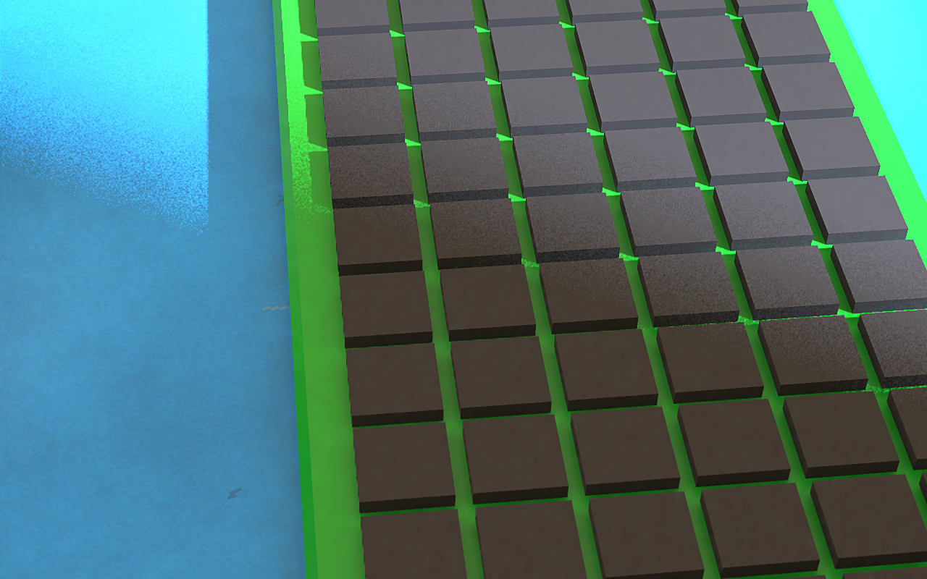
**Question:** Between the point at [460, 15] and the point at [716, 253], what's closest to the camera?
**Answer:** point at [716, 253]

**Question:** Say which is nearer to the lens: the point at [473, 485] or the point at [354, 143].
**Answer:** point at [473, 485]

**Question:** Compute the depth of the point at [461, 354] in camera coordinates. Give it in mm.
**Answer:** 306

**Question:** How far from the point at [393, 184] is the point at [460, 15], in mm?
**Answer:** 59

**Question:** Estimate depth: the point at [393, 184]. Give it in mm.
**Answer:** 339

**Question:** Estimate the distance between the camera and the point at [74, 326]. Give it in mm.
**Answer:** 333

